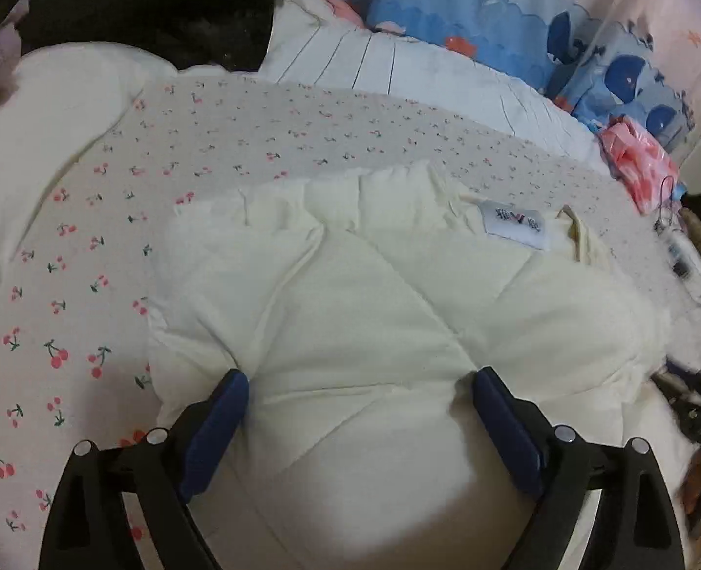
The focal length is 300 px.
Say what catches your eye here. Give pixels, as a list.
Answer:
- cherry-print sheet (67, 270)
- cream padded jacket (384, 318)

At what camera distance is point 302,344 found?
120 mm

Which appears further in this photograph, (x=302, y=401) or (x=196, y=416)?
(x=302, y=401)

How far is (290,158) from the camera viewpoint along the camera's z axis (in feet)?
0.733

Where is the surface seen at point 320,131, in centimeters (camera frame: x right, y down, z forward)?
(-3.0, -15.0, 26.6)

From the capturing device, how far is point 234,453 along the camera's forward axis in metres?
0.096

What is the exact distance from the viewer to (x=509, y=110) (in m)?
0.451

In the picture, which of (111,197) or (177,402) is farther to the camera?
(111,197)

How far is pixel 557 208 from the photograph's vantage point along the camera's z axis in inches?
11.90

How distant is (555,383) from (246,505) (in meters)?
0.153

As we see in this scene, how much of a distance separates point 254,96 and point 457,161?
0.812 ft

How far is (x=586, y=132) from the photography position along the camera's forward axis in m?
0.526

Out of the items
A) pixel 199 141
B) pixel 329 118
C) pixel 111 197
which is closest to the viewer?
pixel 111 197

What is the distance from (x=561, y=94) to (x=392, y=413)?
0.996 meters

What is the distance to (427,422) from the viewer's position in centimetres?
10.3

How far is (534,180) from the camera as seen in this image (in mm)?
331

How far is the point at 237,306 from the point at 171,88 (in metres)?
0.313

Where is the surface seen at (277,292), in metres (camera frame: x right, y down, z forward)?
(-0.033, 0.003, 0.134)
